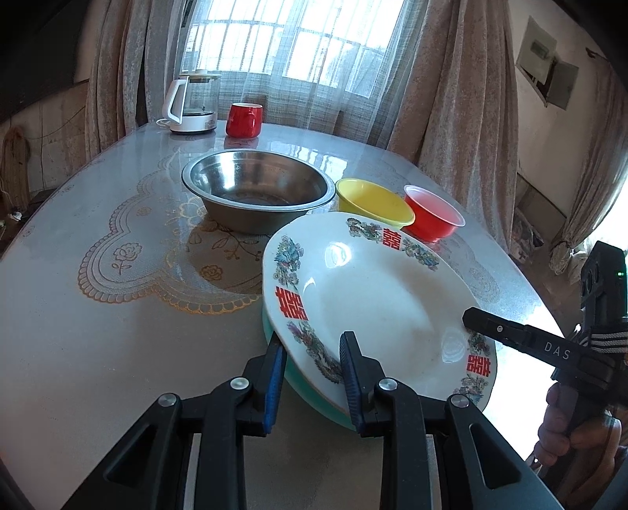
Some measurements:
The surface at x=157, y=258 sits 7.6 in from the camera.
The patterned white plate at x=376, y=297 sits 7.9 in from the camera.
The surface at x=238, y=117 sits 18.3 in from the camera.
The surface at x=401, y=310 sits 7.8 in from the camera.
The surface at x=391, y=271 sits 8.6 in from the camera.
